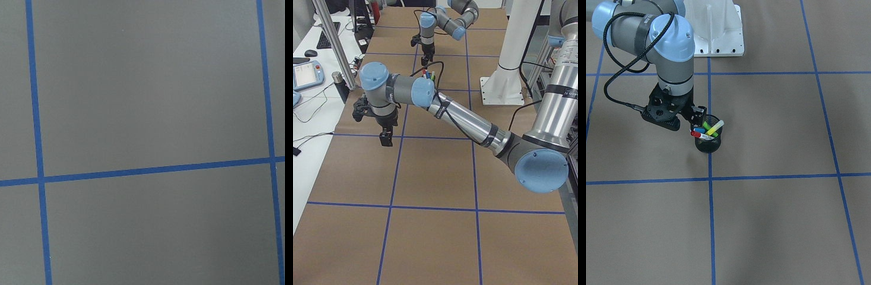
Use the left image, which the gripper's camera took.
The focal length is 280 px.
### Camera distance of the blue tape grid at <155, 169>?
18.7 inches

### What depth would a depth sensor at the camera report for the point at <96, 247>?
18.4 inches

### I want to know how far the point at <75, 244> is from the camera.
18.4 inches

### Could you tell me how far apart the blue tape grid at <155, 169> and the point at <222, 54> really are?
9.2 inches

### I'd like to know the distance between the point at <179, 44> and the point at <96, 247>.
14.8 inches

